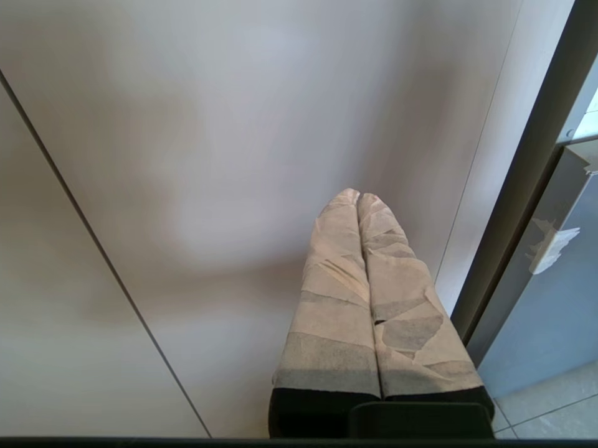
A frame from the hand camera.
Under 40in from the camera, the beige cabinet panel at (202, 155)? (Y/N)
Y.
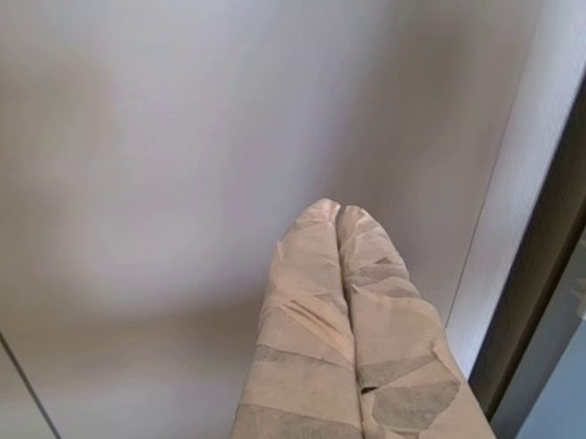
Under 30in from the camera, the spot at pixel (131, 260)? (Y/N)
Y.
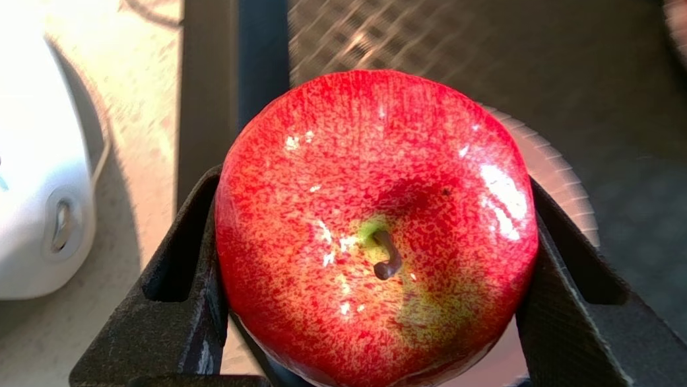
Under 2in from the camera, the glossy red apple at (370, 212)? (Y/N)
N.
